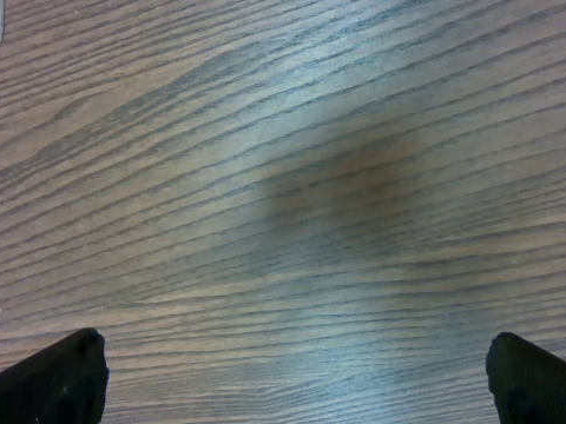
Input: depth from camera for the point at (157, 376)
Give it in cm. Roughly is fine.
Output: about 25 cm
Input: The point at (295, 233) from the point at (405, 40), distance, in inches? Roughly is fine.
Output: about 4 in
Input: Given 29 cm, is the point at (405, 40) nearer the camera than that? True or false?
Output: true
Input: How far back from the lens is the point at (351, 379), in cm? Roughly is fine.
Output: about 23 cm
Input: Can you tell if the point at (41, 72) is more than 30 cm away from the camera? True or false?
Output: false
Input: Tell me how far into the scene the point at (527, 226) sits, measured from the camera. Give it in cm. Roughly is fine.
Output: about 18 cm
